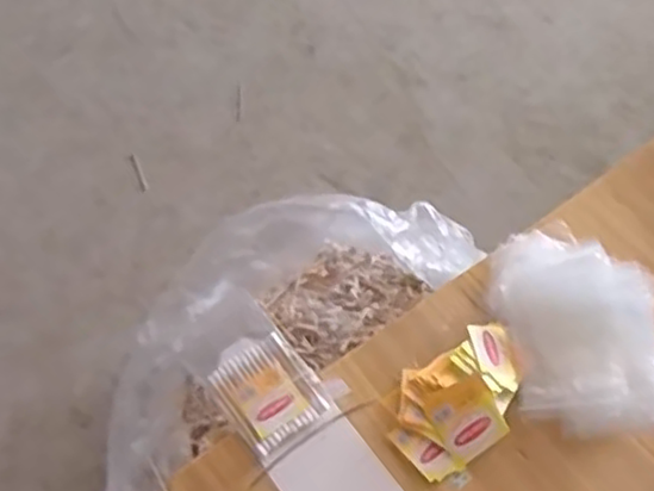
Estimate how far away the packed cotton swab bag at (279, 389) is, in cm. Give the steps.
Endpoints: (233, 344), (302, 437)
Physical size ≈ 7.7 cm
Size in the image = sqrt((302 - 233)^2 + (437 - 344)^2) = 116 px
Focal length ≈ 790 px
Depth = focal length * physical size / size in the image = 790 * 7.7 / 116 = 52.4 cm
